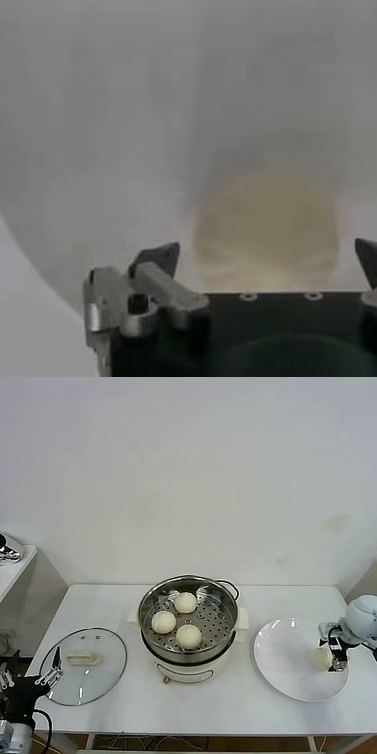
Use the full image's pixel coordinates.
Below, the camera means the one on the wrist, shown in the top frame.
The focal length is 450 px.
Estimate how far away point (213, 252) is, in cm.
25.4
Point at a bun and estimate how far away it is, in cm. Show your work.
Location: (267, 230)
Endpoints: (194, 233), (337, 227)
Apparent size = √((337 - 194)² + (233 - 227)²) = 143 px
True size ≈ 8.4 cm
Distance from the camera = focal length · true size / apparent size = 450 · 8.4 / 143 = 26.4 cm
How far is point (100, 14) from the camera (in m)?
0.22
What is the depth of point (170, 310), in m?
0.15
